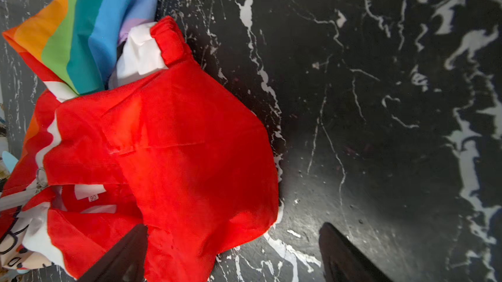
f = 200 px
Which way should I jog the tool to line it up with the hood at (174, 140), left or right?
I'd say left.

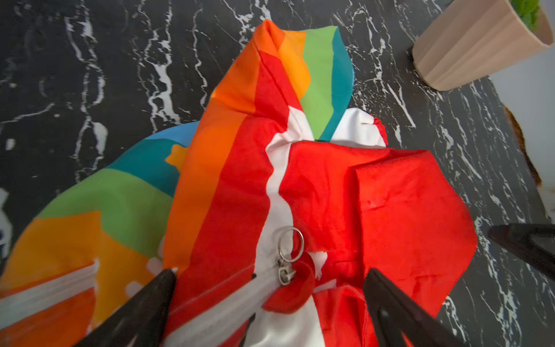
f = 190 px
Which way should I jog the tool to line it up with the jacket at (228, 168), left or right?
I'd say left.

